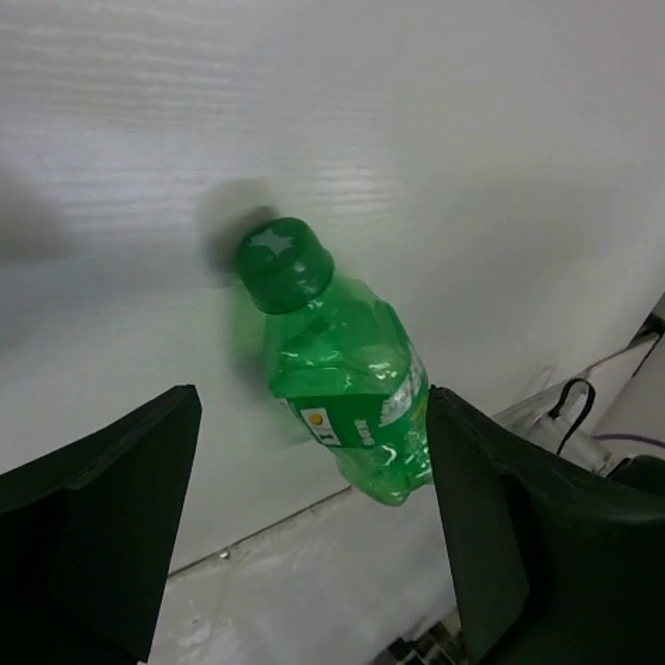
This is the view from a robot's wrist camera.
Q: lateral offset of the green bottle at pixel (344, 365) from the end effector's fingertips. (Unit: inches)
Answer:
right 0.5 inches
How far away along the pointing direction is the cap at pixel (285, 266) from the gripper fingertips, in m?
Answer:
0.052 metres
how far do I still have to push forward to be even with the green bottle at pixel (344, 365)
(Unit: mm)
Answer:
44 millimetres
